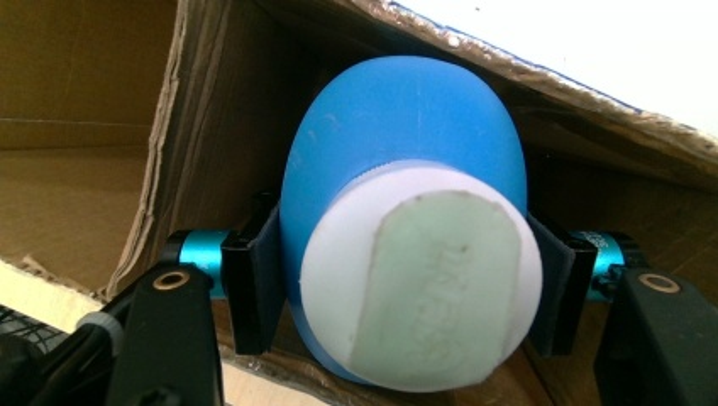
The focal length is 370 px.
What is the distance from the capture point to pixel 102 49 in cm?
18.2

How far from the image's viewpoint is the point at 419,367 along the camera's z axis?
0.206ft

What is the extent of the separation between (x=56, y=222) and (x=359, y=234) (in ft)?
0.40

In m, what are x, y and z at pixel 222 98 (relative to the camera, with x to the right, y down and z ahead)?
(-0.042, -0.032, 0.113)

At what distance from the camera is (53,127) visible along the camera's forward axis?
6.78 inches

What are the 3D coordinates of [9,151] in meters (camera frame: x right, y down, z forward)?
(-0.149, -0.022, 0.155)

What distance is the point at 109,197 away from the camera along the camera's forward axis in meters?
0.16

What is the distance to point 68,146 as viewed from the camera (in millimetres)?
184

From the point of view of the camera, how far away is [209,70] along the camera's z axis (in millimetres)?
100

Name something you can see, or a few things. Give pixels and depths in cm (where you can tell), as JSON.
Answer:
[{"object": "cardboard box", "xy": [102, 144], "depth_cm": 20.5}, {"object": "blue plastic bottle", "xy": [398, 159]}]

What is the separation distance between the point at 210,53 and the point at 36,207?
3.48 inches

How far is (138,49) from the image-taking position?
0.669 feet

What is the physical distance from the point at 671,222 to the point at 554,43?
0.15 m

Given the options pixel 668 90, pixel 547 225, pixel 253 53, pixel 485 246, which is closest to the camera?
pixel 485 246

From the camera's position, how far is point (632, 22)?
0.22 meters

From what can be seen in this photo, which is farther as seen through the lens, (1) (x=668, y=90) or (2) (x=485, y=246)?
(1) (x=668, y=90)

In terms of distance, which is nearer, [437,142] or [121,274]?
[437,142]

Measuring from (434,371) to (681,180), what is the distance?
9.6cm
